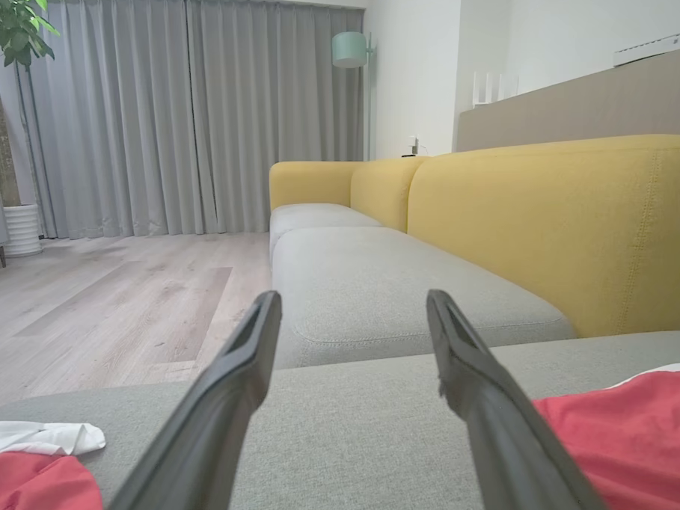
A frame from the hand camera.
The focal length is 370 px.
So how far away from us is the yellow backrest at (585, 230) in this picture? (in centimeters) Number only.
71.5
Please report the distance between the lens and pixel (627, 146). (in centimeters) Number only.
67.8
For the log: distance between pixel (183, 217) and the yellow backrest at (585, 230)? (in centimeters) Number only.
346.3
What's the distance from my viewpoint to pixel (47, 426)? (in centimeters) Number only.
30.1
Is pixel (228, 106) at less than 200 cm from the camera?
no
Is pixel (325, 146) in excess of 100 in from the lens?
yes
